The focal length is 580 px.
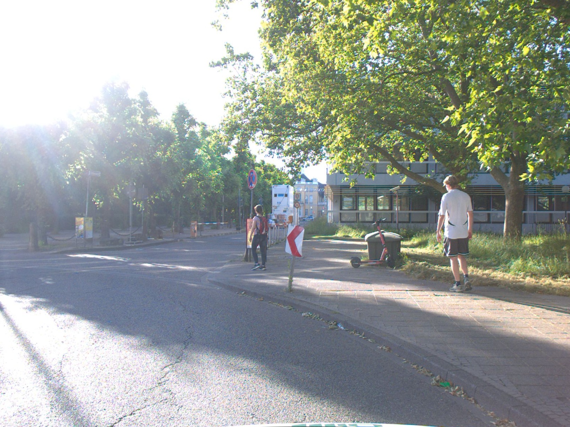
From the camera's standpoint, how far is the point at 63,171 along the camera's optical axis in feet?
82.2

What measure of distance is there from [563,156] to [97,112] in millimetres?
29438

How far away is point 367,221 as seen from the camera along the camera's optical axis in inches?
1788

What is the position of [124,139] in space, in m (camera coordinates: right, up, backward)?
(-8.81, 3.91, -32.04)

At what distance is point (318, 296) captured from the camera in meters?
9.52

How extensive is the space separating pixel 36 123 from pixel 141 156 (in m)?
10.8

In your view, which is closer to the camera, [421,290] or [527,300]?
[527,300]

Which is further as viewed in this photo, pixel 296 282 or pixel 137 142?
pixel 137 142

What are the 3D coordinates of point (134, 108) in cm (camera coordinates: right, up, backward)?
(-883, 588, -3404)

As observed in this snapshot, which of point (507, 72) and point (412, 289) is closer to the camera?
point (507, 72)

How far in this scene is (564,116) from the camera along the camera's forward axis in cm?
757

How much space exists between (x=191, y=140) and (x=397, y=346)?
41333 mm

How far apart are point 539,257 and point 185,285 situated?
8.22 m

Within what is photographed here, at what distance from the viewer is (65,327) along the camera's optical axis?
788 centimetres

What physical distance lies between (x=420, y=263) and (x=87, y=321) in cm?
821

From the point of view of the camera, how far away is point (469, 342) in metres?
6.13

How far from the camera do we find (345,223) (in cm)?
4479

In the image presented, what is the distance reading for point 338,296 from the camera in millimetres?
9474

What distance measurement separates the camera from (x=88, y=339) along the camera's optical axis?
705 centimetres

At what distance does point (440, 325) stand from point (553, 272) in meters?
6.41

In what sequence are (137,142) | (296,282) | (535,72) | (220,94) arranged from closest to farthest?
(535,72) < (296,282) < (220,94) < (137,142)

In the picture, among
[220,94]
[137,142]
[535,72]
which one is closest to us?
[535,72]

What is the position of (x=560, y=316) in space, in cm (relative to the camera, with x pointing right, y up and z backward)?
(369, -132, -756)
